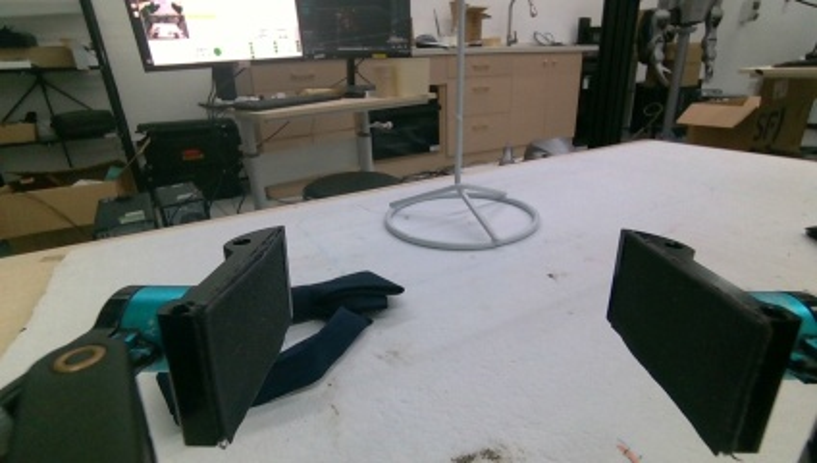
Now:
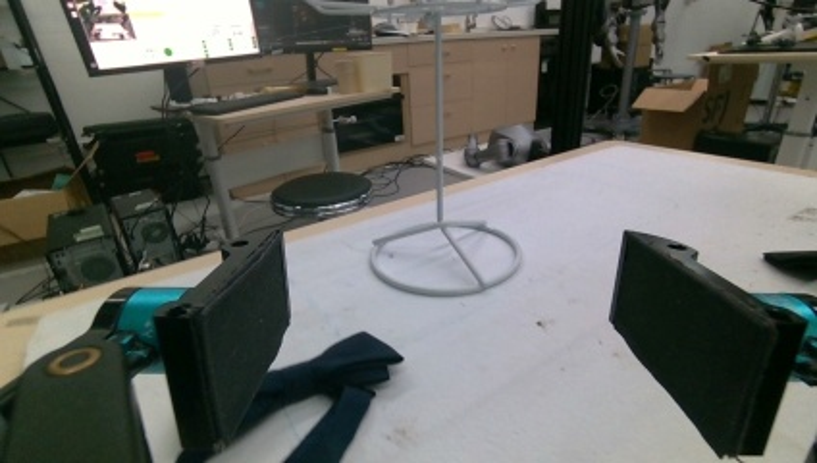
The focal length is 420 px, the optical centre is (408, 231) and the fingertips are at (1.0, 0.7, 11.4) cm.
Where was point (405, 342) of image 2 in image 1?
[409, 283]
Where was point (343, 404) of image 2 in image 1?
[336, 321]
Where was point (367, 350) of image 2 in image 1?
[367, 280]
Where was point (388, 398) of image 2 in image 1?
[385, 326]
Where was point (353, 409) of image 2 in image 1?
[347, 330]
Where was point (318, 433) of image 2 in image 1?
[307, 344]
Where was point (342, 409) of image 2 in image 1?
[334, 327]
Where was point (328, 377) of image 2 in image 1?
[325, 299]
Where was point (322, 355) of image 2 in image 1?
[323, 283]
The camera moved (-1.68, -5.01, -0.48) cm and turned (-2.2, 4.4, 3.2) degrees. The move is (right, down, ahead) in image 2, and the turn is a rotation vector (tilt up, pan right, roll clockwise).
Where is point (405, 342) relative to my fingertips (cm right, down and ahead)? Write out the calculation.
Match in image 1: (409, 283)
Lens distortion: small
Without the rotation = (409, 283) rotated by (2.2, -4.4, -3.2) degrees = (379, 268)
Shift in y = 268 − 342 = -74 px
Pixels from centre = 268 − 231 = 37 px
Depth = (focal length × move down − pixels from centre × move ahead) / shift = (420 × (-5.01) − 37 × (-0.48)) / (-74) = (-2104.2 − (-17.76)) / (-74) = -2086.44 / (-74) = 28.2 cm
Right of the camera = (x − centre x) × depth / focal length = (405 − 408) × 28.2 / 420 = -0.2 cm
Down from the camera = (y − centre y) × depth / focal length = (342 − 231) × 28.2 / 420 = 7.5 cm
From the fingertips = (right, down, depth) − fingertips = (-0.2, 7.5, 28.2) − (1.0, 0.7, 11.4) = (-1.2, 6.8, 16.8) cm
Between the fingers? no
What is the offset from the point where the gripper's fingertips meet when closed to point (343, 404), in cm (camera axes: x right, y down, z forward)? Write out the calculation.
Match in image 1: (336, 321)
Lens distortion: small
Without the rotation = (336, 321) rotated by (2.2, -4.4, -3.2) degrees = (308, 310)
Shift in y = 310 − 404 = -94 px
Pixels from centre = 310 − 231 = 79 px
Depth = (focal length × move down − pixels from centre × move ahead) / shift = (420 × (-5.01) − 79 × (-0.48)) / (-94) = (-2104.2 − (-37.92)) / (-94) = -2066.28 / (-94) = 22.0 cm
Right of the camera = (x − centre x) × depth / focal length = (343 − 408) × 22.0 / 420 = -3.4 cm
Down from the camera = (y − centre y) × depth / focal length = (404 − 231) × 22.0 / 420 = 9.1 cm
From the fingertips = (right, down, depth) − fingertips = (-3.4, 9.1, 22.0) − (1.0, 0.7, 11.4) = (-4.4, 8.4, 10.6) cm
Between the fingers? no
